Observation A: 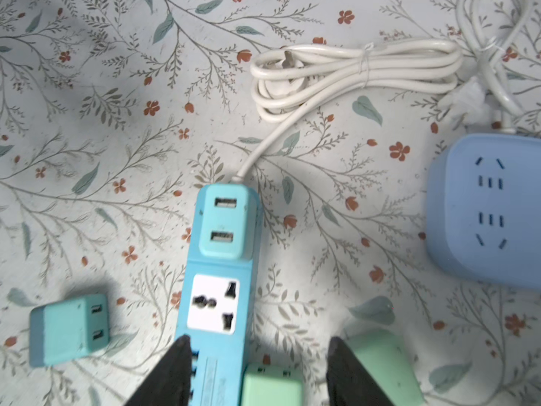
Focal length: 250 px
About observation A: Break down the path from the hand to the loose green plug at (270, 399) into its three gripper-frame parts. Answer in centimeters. Right: 0.9 cm / down: 8.9 cm / forward: 3.0 cm.
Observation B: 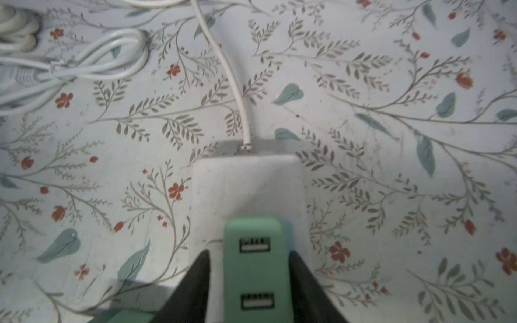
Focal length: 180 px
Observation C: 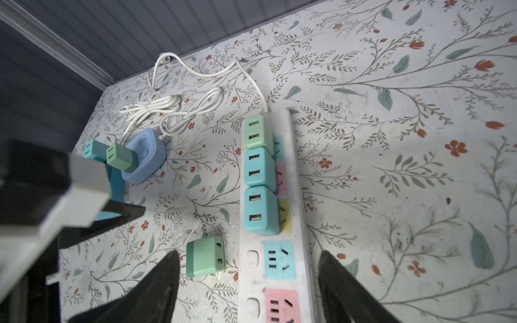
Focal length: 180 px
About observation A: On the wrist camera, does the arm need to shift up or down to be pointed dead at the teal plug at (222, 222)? Up.
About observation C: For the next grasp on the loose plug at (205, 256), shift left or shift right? Left.
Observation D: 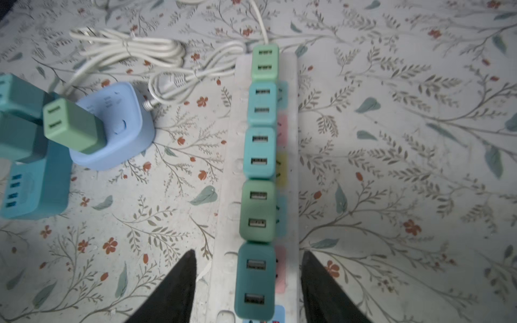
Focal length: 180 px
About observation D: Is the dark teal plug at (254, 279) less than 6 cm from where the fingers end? Yes.
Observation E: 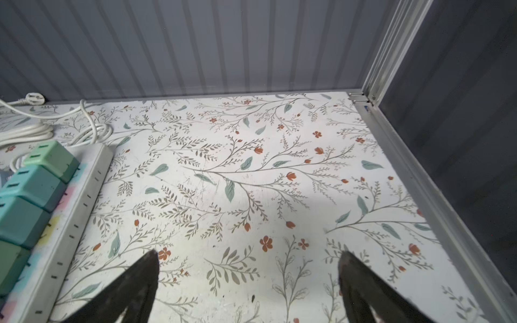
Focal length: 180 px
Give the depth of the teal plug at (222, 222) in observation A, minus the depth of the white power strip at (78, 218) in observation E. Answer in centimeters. -10.4 cm.
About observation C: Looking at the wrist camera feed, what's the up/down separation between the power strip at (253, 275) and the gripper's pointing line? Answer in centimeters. Down: 10.9 cm.
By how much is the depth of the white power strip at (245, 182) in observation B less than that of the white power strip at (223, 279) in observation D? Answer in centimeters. 3.7 cm.
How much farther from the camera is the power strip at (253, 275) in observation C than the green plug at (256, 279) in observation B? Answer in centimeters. 12.8 cm.
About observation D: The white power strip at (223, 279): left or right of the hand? Left.
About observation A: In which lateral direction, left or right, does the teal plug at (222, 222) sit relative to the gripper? Left.
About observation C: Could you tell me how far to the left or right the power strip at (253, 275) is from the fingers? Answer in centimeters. Right: 0.7 cm.
